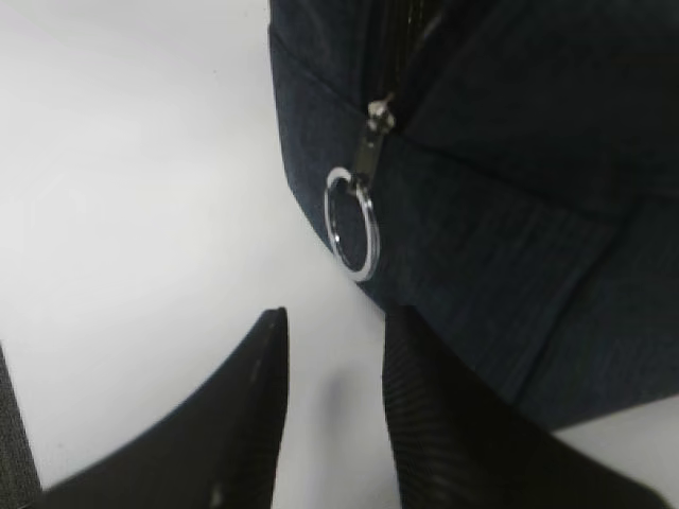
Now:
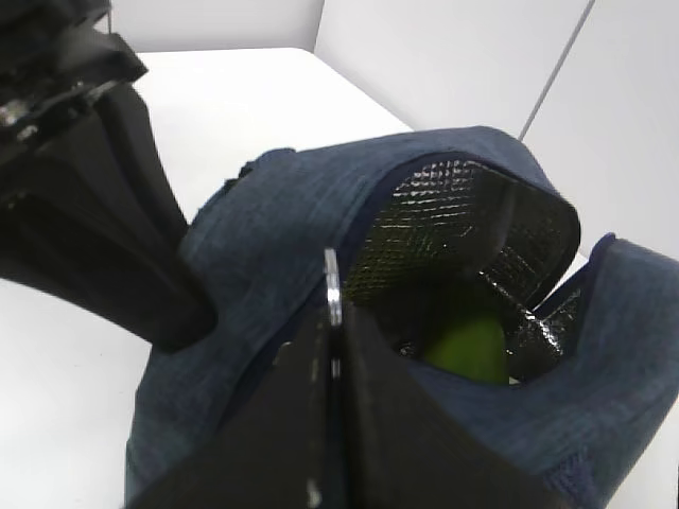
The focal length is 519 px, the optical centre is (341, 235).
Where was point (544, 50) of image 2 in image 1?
out of view
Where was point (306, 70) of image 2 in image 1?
out of view
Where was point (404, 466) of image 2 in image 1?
on the gripper
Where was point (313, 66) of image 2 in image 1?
out of view
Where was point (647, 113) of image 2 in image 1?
out of view
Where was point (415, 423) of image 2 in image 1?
on the gripper
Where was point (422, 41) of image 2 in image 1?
out of view
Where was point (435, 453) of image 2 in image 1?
on the gripper
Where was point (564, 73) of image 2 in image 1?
out of view
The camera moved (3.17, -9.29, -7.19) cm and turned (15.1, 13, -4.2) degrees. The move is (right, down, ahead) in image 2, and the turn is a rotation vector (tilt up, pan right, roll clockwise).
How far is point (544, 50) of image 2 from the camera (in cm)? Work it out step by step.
Same point in image 1: out of view, so can't triangulate
Estimated depth ≈ 56.7 cm
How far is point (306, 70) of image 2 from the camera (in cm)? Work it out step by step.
Same point in image 1: out of view, so can't triangulate
Estimated depth ≈ 81.4 cm
